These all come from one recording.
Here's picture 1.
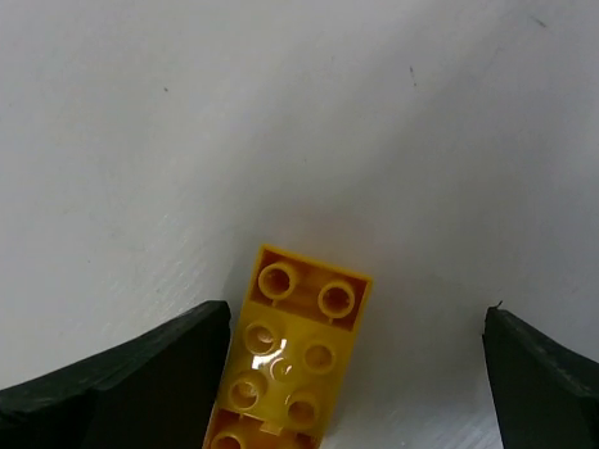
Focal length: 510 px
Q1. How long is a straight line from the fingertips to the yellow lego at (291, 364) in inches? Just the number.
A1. 1.0

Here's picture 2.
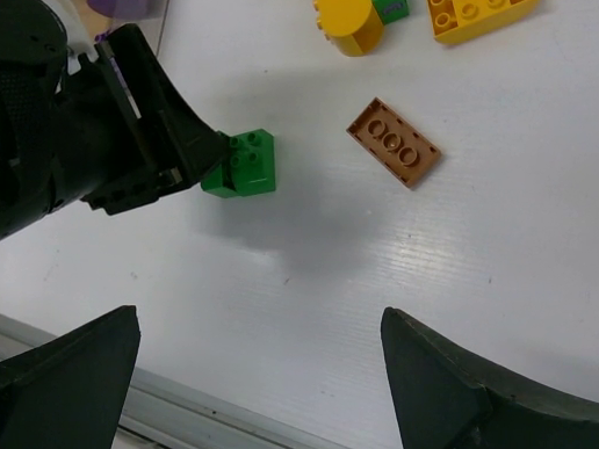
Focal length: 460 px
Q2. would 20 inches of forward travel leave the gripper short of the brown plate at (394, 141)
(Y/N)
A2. N

